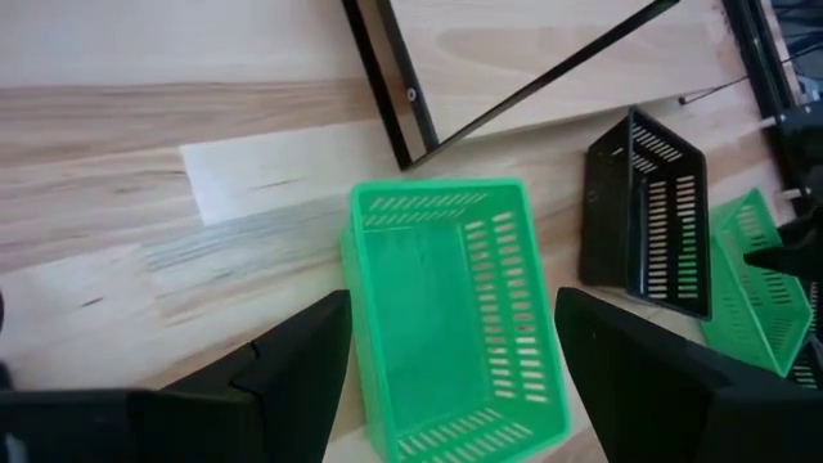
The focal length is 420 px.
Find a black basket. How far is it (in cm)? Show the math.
Location: (644, 239)
Opposite edges: (644, 113), (644, 300)
Span in pixels = 300 - 113 = 187 px
Actual span ≈ 16.8 cm
Distance = focal length * actual span / span in pixels = 420 * 16.8 / 187 = 37.7 cm
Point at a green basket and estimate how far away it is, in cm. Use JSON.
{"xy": [458, 353], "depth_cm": 27.9}
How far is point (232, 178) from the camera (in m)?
0.226
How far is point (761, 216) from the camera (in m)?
0.429
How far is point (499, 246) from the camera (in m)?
0.274
